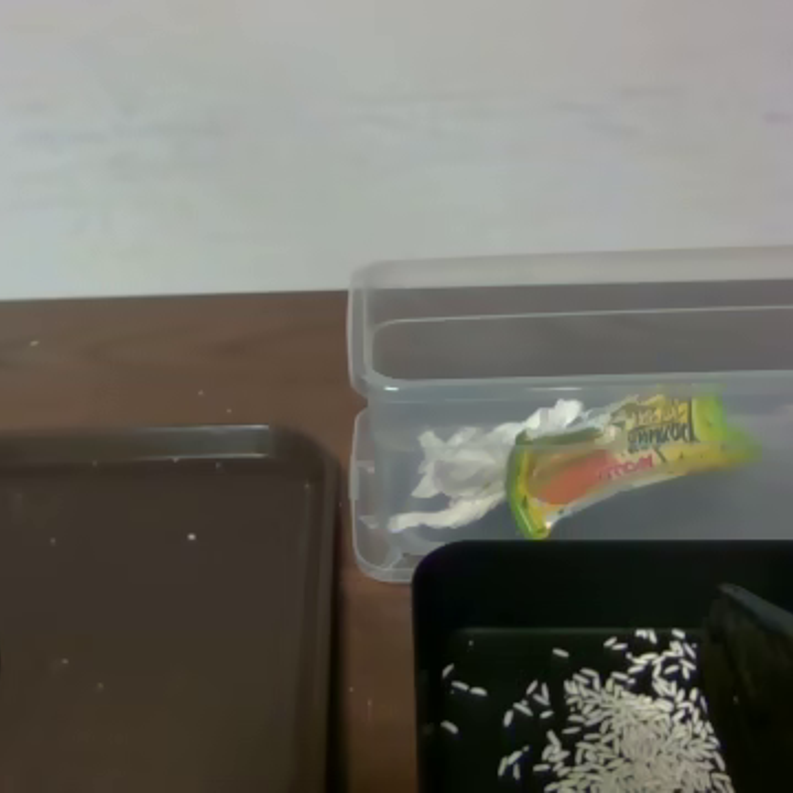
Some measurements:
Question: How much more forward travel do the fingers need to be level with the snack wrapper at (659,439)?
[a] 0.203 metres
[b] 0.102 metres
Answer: [a] 0.203 metres

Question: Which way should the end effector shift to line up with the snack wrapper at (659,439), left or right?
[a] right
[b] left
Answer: [a] right

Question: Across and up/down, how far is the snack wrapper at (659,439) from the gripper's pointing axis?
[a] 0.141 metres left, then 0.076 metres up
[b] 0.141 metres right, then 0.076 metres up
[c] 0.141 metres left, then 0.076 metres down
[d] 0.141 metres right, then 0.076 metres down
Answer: [d] 0.141 metres right, then 0.076 metres down

